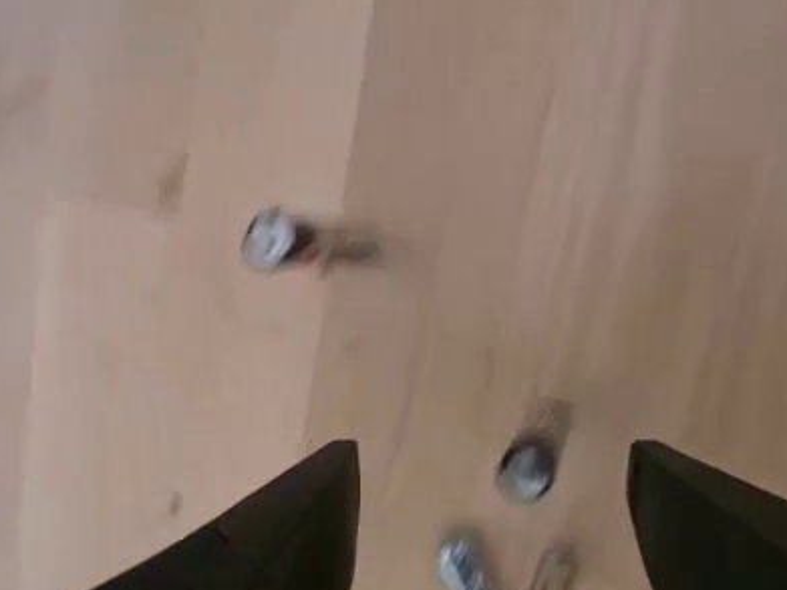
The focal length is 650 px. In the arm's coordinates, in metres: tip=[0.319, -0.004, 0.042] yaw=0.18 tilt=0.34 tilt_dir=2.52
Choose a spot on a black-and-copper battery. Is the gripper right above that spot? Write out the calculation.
Black-and-copper battery: at (532, 456)
Going straight down, the gripper lands at: (537, 420)
Offset right in the picture ≈ -0.001 m
Offset up in the picture ≈ -0.009 m
Picture right, in the arm's axes = (cos(yaw), sin(yaw)) = (cos(0.18), sin(0.18)) = (0.984, 0.179)
Picture up, in the arm's axes = (-sin(yaw), cos(yaw)) = (-0.179, 0.984)
Move = offset right × picture right + offset up × picture up = -0.001 × (0.984, 0.179) + (-0.009) × (-0.179, 0.984) = (0.001, -0.009) m
Target = tip + move = (0.319, -0.004) + (0.001, -0.009) = (0.320, -0.013) m
Length of the move = √(0.001² + (-0.009)²) = 0.009 m
Lined up (within 0.02 m)? 0.009 < 0.02, so yes
